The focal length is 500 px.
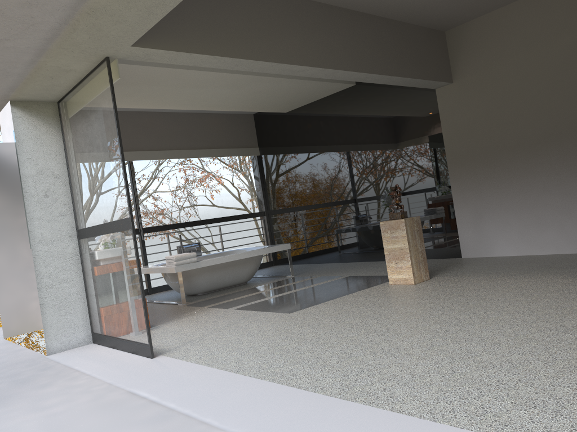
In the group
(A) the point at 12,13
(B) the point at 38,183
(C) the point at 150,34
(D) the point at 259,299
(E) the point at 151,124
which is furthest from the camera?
(E) the point at 151,124

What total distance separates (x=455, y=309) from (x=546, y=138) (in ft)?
9.84

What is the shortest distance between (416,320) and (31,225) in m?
3.41

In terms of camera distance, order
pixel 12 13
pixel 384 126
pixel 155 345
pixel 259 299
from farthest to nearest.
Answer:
1. pixel 384 126
2. pixel 259 299
3. pixel 155 345
4. pixel 12 13

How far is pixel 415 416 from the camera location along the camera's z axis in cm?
208

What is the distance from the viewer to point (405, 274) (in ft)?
17.3

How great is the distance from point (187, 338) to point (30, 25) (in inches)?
104

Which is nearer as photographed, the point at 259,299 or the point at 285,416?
the point at 285,416

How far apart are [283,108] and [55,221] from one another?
16.2 feet

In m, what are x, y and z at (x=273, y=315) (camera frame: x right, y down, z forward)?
(-0.15, 0.99, 4.71)

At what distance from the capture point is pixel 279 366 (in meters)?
3.07

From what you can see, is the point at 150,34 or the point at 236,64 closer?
the point at 150,34

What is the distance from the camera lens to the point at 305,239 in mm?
9042

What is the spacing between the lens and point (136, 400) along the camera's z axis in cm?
283

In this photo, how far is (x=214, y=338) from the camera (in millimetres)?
4109

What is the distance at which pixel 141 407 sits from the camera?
271 centimetres

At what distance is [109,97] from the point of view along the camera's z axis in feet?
16.2

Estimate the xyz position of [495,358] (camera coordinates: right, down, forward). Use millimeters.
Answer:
(1091, 776, 2632)

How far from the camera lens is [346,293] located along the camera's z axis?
5302mm

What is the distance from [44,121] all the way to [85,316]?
1.86m

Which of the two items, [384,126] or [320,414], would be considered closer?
[320,414]

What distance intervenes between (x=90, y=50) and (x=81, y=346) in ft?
8.77

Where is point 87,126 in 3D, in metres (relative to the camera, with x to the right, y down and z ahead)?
(-2.24, -0.95, 5.58)
